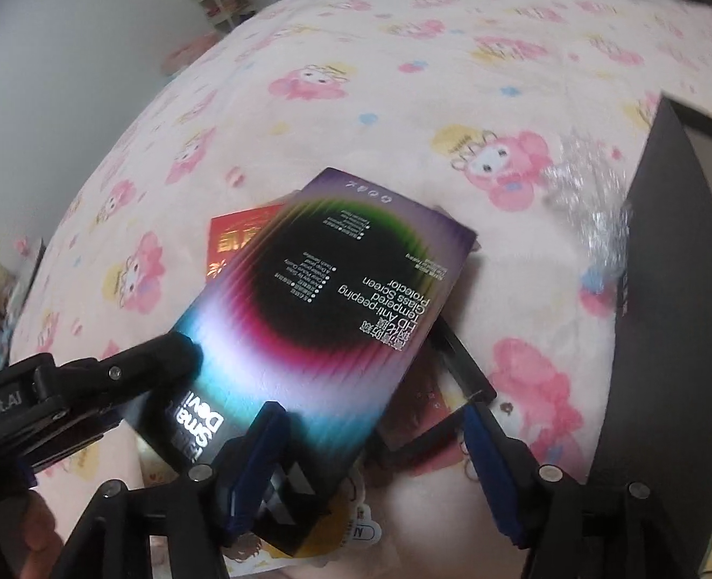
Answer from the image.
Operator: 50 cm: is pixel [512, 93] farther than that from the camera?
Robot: nope
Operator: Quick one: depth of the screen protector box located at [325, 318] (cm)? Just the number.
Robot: 14.6
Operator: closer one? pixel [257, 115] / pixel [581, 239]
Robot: pixel [581, 239]
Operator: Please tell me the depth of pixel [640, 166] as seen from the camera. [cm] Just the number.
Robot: 13.8
